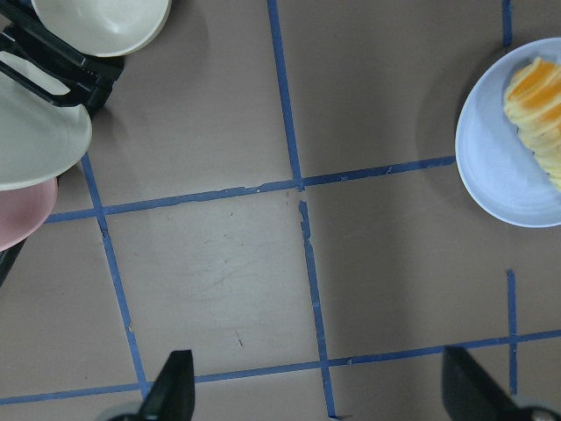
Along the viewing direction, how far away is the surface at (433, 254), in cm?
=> 48.9
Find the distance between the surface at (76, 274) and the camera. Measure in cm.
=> 50.3
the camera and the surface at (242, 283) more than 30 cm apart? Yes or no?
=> yes
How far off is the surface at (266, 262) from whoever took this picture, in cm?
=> 49.5
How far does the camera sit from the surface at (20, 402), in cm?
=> 54.6
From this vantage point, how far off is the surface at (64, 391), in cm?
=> 54.1
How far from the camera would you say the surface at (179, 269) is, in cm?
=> 49.9
